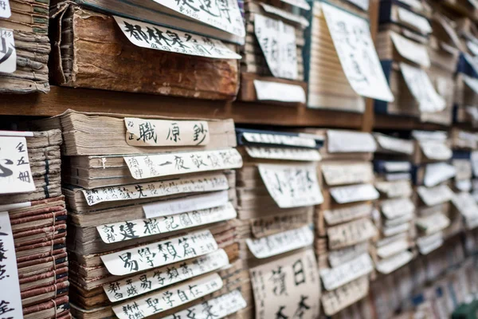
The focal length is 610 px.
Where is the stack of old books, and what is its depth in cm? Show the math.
Location: (345, 217)
Edge pixels: (340, 309), (348, 131)
Size in the image = √((348 - 340)² + (309 - 131)²) = 178 px
Actual size ≈ 29.2 cm
Distance from the camera = focal length × actual size / size in the image = 610 × 29.2 / 178 = 100.1 cm
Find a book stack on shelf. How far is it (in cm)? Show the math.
Location: (393, 203)
Edge pixels: (392, 136), (393, 270)
Size in the image = √((393 - 392)² + (270 - 136)²) = 134 px
Actual size ≈ 25.4 cm
Distance from the camera = focal length × actual size / size in the image = 610 × 25.4 / 134 = 115.6 cm
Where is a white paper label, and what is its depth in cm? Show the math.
Location: (158, 189)
Edge pixels: (84, 197), (226, 181)
Size in the image = √((226 - 84)² + (197 - 181)²) = 143 px
Actual size ≈ 16.2 cm
Distance from the camera = focal length × actual size / size in the image = 610 × 16.2 / 143 = 69.1 cm
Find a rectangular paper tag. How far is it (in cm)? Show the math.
Location: (172, 40)
Edge pixels: (116, 22), (239, 56)
Size in the image = √((239 - 116)² + (56 - 22)²) = 128 px
Actual size ≈ 14.2 cm
Distance from the camera = focal length × actual size / size in the image = 610 × 14.2 / 128 = 67.7 cm
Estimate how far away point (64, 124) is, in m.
0.634
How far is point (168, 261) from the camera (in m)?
0.698
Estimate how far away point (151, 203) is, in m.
0.692
